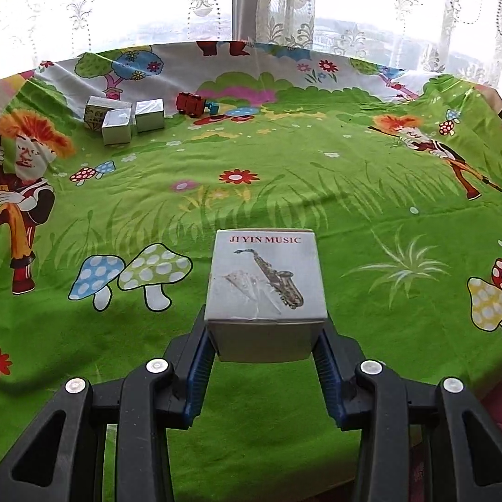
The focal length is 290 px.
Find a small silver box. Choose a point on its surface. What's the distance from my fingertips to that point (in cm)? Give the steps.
Where the fingertips would meet: pixel (261, 311), depth ~ 13.1 cm
Small silver box: pixel (264, 279), depth ~ 9.6 cm
Forward = object depth - fingertip depth = 9.6 - 13.1 = -3.5 cm
Right of the fingertips ~ 0.1 cm
Down from the fingertips ~ -2.0 cm
Straight-line distance = sqrt(forward**2 + right**2 + down**2) = sqrt((-3.5)**2 + 0.1**2 + (-2.0)**2) = 4.0 cm
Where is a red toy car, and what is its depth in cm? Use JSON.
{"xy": [193, 103], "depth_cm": 41.1}
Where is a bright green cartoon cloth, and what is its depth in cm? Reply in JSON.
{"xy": [313, 195], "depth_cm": 27.6}
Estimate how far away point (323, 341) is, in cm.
9.4
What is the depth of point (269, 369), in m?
0.16
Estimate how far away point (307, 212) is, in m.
0.26
